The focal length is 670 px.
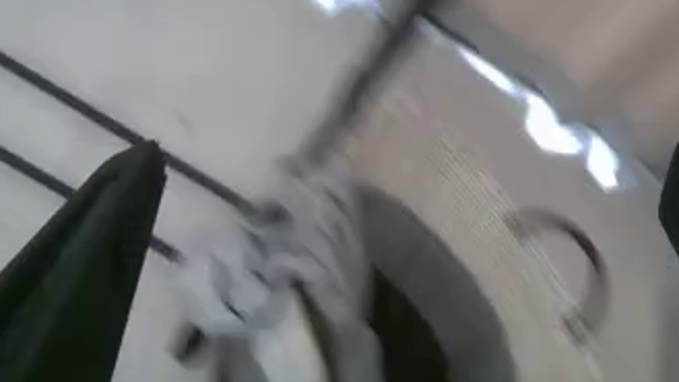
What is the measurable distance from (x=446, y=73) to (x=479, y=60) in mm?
98

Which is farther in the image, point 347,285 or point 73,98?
point 73,98

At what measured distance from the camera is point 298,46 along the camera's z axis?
4.617ft

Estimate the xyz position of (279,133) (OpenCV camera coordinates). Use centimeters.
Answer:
(-11.3, -11.1, 128.9)

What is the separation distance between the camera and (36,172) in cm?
107.6

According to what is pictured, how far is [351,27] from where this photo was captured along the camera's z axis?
1.500 m

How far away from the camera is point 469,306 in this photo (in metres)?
0.924

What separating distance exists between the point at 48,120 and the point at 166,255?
11.78 inches

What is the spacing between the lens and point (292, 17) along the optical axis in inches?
56.70

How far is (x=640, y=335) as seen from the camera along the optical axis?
1.414m

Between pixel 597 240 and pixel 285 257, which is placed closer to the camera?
pixel 285 257

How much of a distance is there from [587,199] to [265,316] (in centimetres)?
110.7

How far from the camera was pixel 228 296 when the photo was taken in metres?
0.658

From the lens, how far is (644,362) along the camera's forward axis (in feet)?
4.544

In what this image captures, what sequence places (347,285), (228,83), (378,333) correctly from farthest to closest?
1. (228,83)
2. (378,333)
3. (347,285)

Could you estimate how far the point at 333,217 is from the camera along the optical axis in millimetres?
642

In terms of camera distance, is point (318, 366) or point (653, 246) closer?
point (318, 366)

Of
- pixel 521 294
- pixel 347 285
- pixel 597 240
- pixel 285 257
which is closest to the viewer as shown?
pixel 285 257

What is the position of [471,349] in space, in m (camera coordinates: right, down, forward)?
(0.187, 0.224, 0.942)

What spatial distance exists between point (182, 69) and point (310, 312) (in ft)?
2.579

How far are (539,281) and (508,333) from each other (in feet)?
0.349

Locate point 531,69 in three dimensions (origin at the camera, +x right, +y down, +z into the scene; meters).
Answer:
(0.451, -0.285, 1.547)

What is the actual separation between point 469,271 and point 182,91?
0.649m
